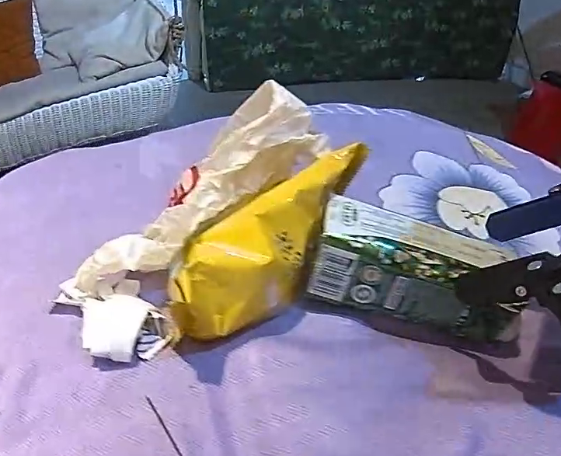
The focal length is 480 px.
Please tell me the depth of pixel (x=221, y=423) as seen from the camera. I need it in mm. 197 millimetres
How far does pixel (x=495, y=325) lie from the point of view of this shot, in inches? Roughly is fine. 9 inches
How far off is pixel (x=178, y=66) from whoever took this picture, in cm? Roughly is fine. 134 centimetres
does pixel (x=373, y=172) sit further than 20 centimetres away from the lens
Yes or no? Yes
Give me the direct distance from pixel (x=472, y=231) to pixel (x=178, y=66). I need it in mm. 1200 millimetres
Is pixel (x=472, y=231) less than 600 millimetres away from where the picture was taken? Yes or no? Yes
